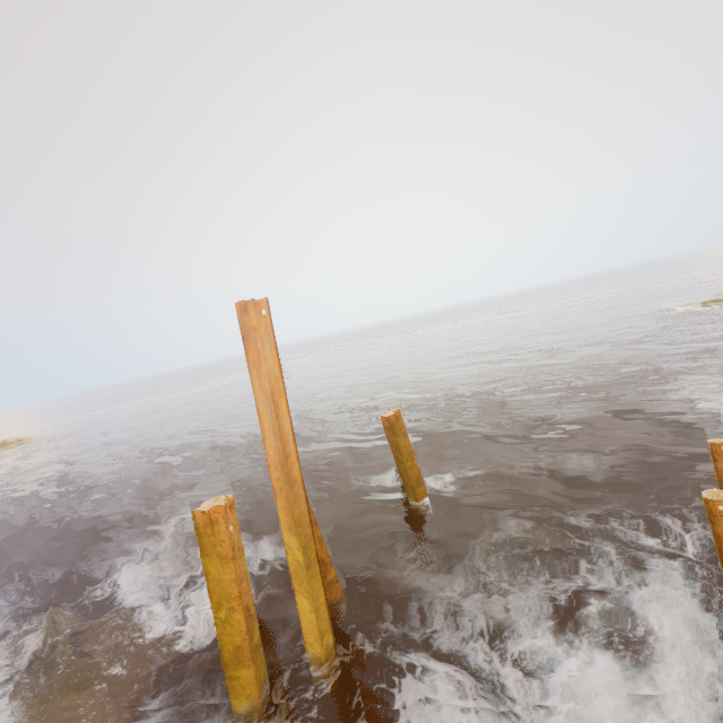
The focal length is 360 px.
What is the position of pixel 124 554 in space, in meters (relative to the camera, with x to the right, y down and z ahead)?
(-7.55, 6.14, 11.53)

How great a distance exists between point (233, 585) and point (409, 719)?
3.13 meters

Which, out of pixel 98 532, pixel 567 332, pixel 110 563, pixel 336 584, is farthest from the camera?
pixel 567 332

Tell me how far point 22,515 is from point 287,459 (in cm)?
2152

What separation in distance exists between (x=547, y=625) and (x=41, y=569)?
48.8ft

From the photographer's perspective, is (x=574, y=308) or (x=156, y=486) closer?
(x=156, y=486)

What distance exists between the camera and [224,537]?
4.49 m

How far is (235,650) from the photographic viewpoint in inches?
182

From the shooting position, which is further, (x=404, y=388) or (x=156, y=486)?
(x=404, y=388)

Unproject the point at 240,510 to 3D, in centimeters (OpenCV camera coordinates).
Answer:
(-430, 526, 1280)

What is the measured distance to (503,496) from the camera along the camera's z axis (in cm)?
985

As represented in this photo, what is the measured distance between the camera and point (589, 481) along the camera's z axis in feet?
31.5

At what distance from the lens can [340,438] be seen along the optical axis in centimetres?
1839

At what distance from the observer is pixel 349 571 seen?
8.27 meters

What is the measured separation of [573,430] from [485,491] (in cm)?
504

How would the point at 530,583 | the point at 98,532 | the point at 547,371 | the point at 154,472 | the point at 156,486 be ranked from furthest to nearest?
the point at 547,371 > the point at 154,472 > the point at 156,486 > the point at 98,532 > the point at 530,583

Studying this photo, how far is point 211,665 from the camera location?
21.4 ft

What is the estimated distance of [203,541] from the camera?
4504mm

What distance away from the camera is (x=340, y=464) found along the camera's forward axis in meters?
14.9

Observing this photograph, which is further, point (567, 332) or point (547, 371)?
point (567, 332)

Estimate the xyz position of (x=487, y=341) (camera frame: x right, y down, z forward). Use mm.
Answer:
(15092, -2369, 43312)

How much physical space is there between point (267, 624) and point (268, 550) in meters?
2.69

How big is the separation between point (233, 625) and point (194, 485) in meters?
13.5
